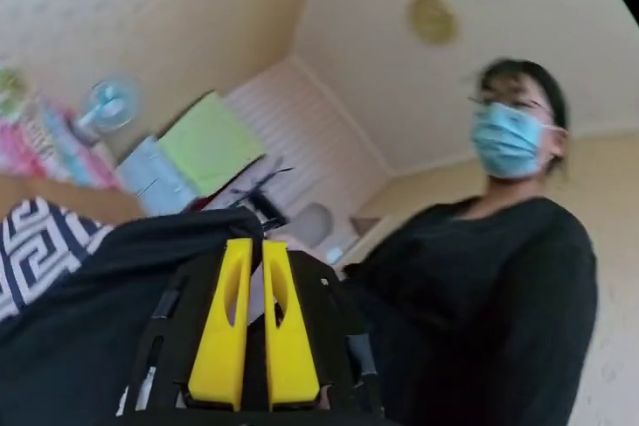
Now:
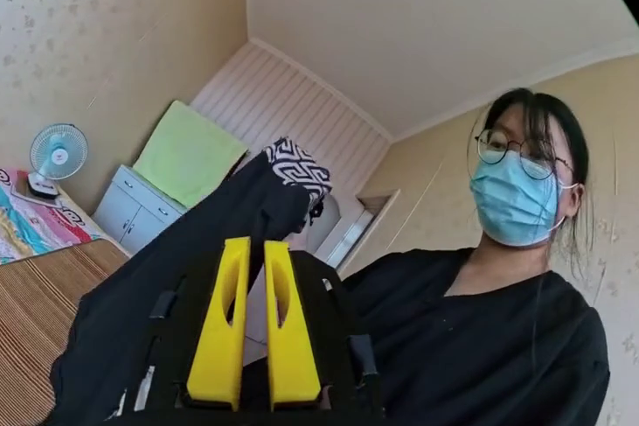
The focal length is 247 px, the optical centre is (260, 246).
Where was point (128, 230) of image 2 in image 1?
[140, 197]
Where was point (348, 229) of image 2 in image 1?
[338, 242]
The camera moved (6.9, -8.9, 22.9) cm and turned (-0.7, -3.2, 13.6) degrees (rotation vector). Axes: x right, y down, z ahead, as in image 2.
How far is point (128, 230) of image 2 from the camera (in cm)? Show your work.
Same point in image 1: (140, 197)
Lens distortion: too large to triangulate
Depth ~ 216.7 cm
